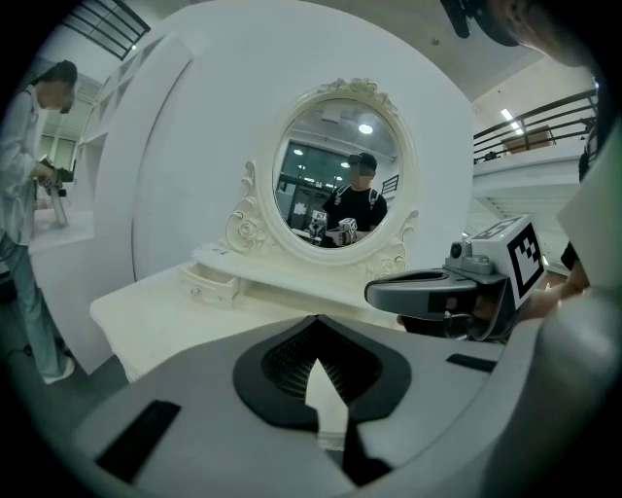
- What is the depth value of the spot at <447, 214>? Report lengths in millimetres.
- ~481mm
- What is the depth value of the spot at <408, 160>? Report lengths in millimetres.
- ~422mm
- What is the depth value of the spot at <302, 309>? Report lengths in millimetres.
- ~446mm
- What is the depth value of the spot at <369, 277>? Report lengths in millimetres.
- ~504mm
- What is the depth value of the spot at <245, 133>? Report lengths in millimetres.
- ~425mm
- What is the depth value of the spot at <328, 364>? Report lengths in millimetres.
- ~89mm
